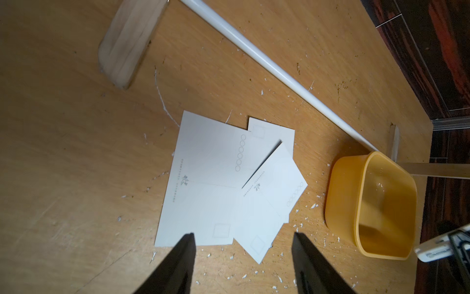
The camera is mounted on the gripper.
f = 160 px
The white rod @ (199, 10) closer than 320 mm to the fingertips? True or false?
true
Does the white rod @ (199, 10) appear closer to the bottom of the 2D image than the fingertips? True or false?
false
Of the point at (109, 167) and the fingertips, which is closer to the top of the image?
the point at (109, 167)
